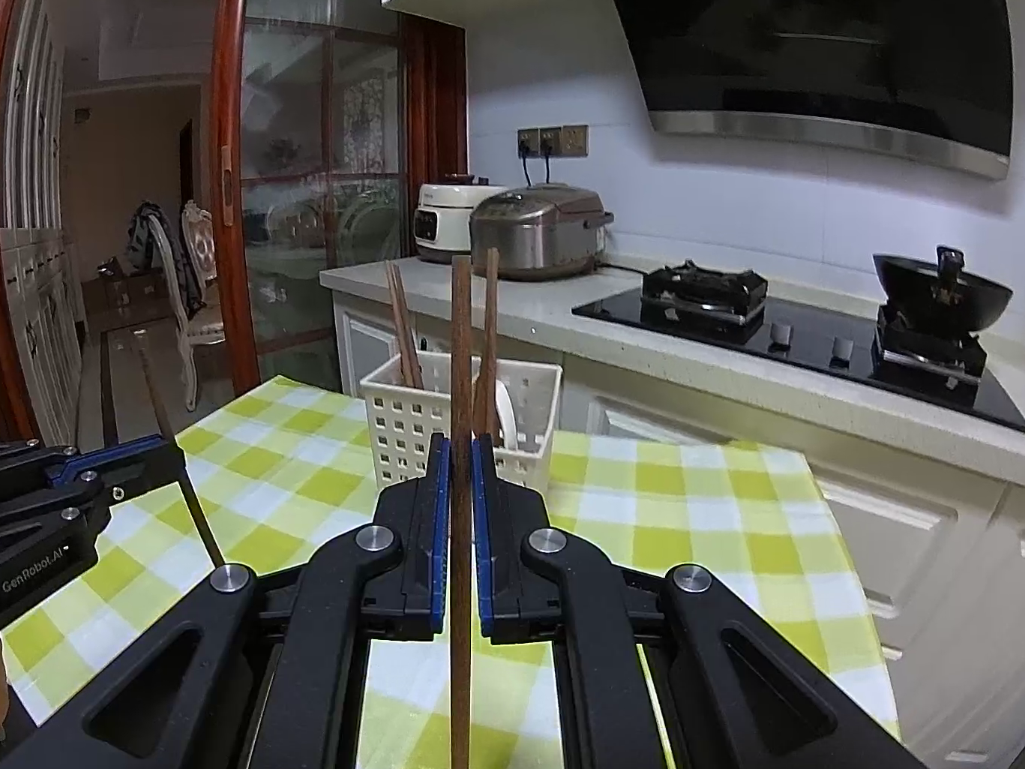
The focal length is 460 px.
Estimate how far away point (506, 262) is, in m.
1.02
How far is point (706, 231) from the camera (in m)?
1.03
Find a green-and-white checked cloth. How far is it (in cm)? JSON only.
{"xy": [279, 464], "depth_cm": 50.4}
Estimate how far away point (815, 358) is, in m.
0.50
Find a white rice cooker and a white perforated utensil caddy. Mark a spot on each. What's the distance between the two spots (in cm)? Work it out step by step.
White rice cooker: at (446, 206), depth ≈ 123.0 cm
White perforated utensil caddy: at (404, 416), depth ≈ 36.2 cm
Gap across the image ≈ 41.5 cm
Depth gap = 123.0 - 36.2 = 86.8 cm
Distance = √(gap across the image² + depth gap²) = √(41.5² + 86.8²) = 96.2 cm
